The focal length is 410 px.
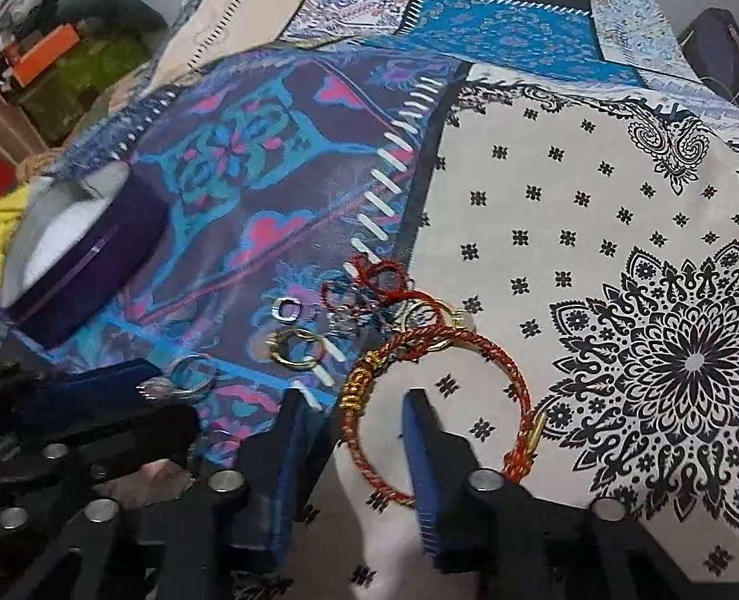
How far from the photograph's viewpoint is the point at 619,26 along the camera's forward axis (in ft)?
1.122

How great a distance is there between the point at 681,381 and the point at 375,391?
0.095m

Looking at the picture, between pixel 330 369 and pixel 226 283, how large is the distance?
0.194 feet

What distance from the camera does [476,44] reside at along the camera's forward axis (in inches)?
13.37

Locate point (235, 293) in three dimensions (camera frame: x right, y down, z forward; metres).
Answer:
(-0.053, -0.003, 0.158)

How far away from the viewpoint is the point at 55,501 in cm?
6.7

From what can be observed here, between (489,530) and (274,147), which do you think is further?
(274,147)

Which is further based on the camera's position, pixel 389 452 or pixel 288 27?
pixel 288 27

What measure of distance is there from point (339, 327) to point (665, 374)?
110mm

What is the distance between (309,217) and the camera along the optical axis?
6.40 inches

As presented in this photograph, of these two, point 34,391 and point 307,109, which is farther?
point 307,109

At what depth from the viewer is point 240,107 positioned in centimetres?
20.7

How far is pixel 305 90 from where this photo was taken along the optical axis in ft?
0.651

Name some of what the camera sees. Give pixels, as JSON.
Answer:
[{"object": "dark bag", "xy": [716, 41]}]

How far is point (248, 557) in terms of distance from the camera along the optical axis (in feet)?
0.193

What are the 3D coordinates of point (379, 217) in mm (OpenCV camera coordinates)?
(4, -32, 156)

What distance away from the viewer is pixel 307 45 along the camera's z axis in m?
0.276

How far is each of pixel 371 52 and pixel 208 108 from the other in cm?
10.8
